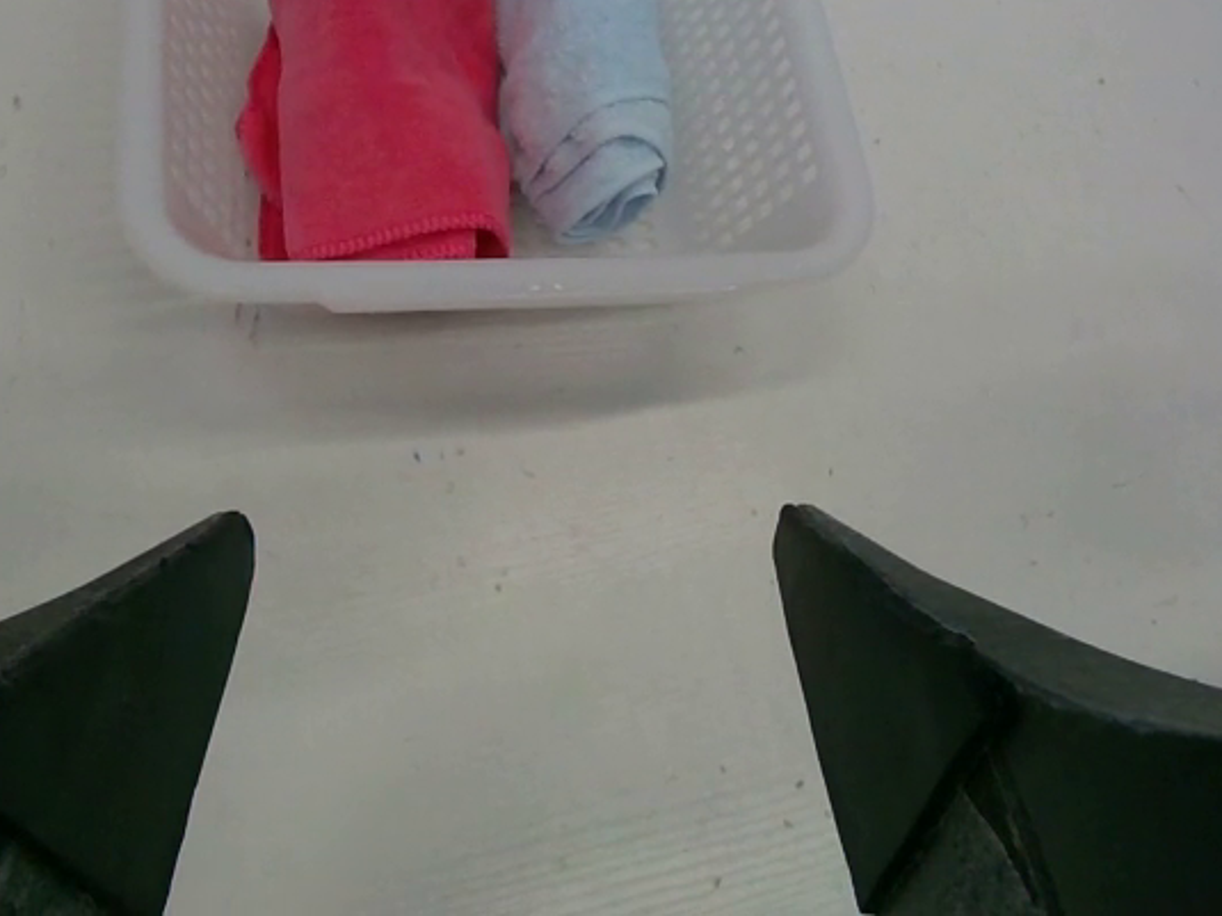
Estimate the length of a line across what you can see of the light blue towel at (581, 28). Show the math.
Actual size ~ 6.7 cm
Endpoints: (501, 51), (655, 8)
Apparent size = sqrt((655 - 501)**2 + (51 - 8)**2) = 160 px
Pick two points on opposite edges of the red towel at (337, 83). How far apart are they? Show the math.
Actual size ~ 10.2 cm
Endpoints: (250, 83), (496, 83)
Apparent size = 496 - 250 = 246 px
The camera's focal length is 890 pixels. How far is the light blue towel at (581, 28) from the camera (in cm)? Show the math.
Distance from the camera = focal length * actual size / apparent size = 890 * 6.7 / 160 = 37.3 cm
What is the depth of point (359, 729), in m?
0.33
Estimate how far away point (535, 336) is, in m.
0.40
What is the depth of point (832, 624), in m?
0.12
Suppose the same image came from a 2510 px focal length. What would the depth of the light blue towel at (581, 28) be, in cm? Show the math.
Distance from the camera = focal length * actual size / apparent size = 2510 * 6.7 / 160 = 105.1 cm
